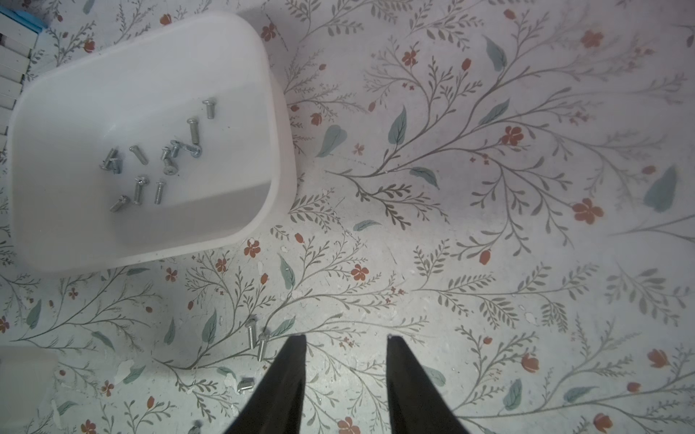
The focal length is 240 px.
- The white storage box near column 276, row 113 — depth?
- 6.6 inches
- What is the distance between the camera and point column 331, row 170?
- 8.8 inches
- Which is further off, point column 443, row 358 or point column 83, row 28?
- point column 83, row 28
